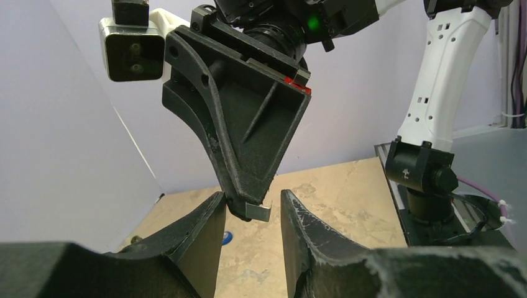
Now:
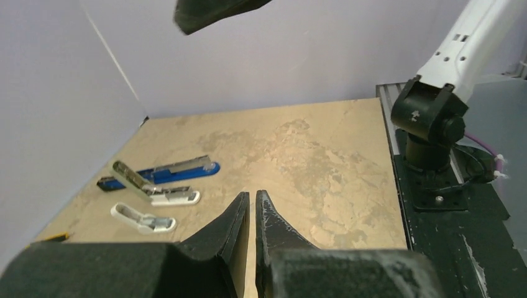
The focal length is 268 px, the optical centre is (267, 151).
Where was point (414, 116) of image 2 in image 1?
[405, 174]
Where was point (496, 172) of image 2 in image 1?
[502, 218]
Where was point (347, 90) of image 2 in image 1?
[347, 152]
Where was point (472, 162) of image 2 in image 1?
[476, 211]
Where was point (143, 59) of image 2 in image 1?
[160, 141]
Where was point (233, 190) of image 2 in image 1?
[246, 258]
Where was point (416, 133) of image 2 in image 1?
[412, 186]
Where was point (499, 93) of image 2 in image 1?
[491, 142]
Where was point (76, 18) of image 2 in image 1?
[106, 112]
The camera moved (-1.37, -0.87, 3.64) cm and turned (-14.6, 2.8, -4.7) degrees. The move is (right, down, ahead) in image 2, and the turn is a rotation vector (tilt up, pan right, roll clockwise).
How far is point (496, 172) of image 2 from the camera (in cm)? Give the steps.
Same point in image 1: (502, 218)
Lens distortion: small
Without the rotation = (502, 218) rotated by (14.6, -2.8, 4.7) degrees = (469, 164)
Shift in x = 469 - 496 = -27 px
Pixels from centre = 469 - 267 = 202 px
Depth = (focal length · move right - pixels from centre · move ahead) / shift = (268 · (-1.37) - 202 · 3.64) / (-27) = (-367.16 - 735.28) / (-27) = -1102.44 / (-27) = 40.8 cm
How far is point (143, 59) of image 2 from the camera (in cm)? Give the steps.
Same point in image 1: (160, 141)
Lens distortion: small
Without the rotation = (160, 141) rotated by (14.6, -2.8, 4.7) degrees = (143, 59)
Shift in x = 143 - 143 = 0 px, too small to triangulate
Depth ≈ 76.2 cm
